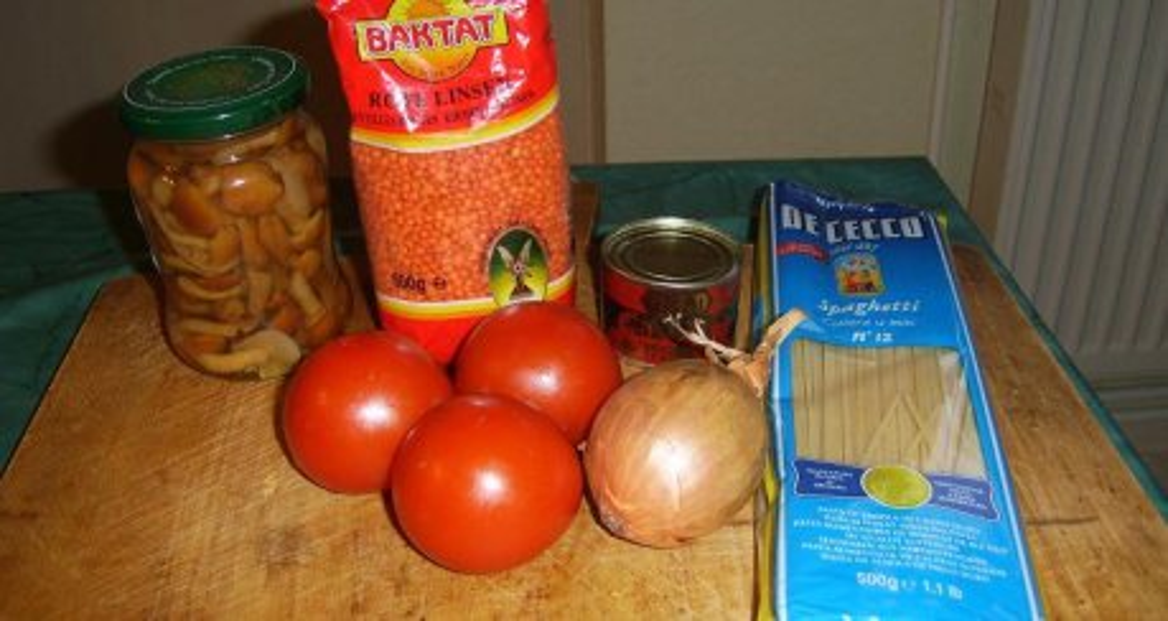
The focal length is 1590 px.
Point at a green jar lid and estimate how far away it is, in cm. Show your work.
Location: (215, 92)
Edge pixels: (123, 110), (306, 75)
Size in the image = √((306 − 123)² + (110 − 75)²) = 186 px
Real size ≈ 7.0 cm
Distance = focal length × real size / size in the image = 1590 × 7.0 / 186 = 59.8 cm
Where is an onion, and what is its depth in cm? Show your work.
Location: (683, 444)
Edge pixels: (611, 530), (797, 314)
Size in the image = √((797 − 611)² + (530 − 314)²) = 285 px
Real size ≈ 9.8 cm
Distance = focal length × real size / size in the image = 1590 × 9.8 / 285 = 54.7 cm
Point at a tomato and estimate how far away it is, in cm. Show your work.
Location: (484, 484)
Edge pixels: (393, 495), (581, 472)
Size in the image = √((581 − 393)² + (495 − 472)²) = 189 px
Real size ≈ 6.4 cm
Distance = focal length × real size / size in the image = 1590 × 6.4 / 189 = 53.8 cm
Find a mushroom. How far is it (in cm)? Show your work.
Location: (255, 355)
Edge pixels: (199, 362), (298, 349)
Size in the image = √((298 − 199)² + (362 − 349)²) = 100 px
Real size ≈ 4.1 cm
Distance = focal length × real size / size in the image = 1590 × 4.1 / 100 = 65.2 cm
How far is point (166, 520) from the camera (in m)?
0.592
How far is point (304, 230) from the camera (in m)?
0.627
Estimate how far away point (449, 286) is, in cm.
62.3
